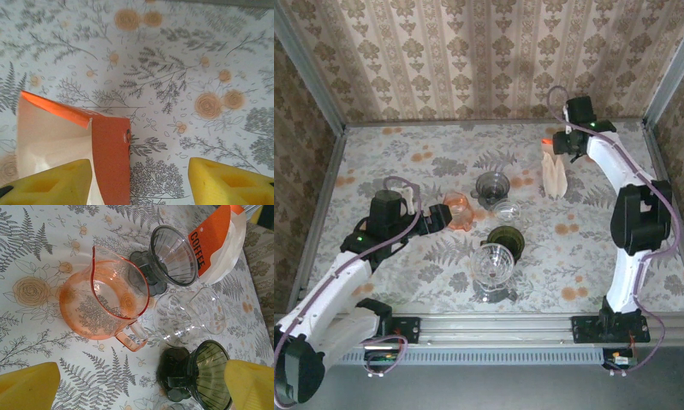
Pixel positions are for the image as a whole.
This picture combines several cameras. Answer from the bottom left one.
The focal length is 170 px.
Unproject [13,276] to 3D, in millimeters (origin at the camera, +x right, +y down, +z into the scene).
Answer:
(-152, -38, 201)

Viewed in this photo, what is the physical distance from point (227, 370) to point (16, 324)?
0.708 feet

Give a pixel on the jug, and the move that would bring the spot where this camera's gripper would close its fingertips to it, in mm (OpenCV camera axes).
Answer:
(102, 307), offset (-36, -34, 70)

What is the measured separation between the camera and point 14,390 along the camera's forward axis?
6.3 centimetres

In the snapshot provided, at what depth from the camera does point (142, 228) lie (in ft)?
1.18

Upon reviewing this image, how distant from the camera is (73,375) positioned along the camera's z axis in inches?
8.36

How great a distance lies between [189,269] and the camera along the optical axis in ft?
0.97

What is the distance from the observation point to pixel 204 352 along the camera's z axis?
0.28 m

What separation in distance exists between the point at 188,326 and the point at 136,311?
16.7cm

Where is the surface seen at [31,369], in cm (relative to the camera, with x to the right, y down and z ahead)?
(-5.3, 3.1, 8.2)

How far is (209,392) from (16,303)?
0.31 meters

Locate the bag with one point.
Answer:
(214, 243)

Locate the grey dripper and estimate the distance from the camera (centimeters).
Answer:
(171, 256), 30.9 centimeters

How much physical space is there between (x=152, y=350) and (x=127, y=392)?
8.1cm

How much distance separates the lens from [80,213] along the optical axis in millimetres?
280

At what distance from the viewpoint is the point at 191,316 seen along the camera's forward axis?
0.37 meters

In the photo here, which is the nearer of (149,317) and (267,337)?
(149,317)

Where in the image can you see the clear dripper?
(193,318)

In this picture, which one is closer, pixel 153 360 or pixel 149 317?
pixel 153 360

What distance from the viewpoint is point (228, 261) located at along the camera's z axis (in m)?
0.39

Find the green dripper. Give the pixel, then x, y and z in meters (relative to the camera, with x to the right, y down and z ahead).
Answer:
(205, 375), at (0.120, 0.122, 0.295)

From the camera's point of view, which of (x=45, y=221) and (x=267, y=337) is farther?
(x=267, y=337)
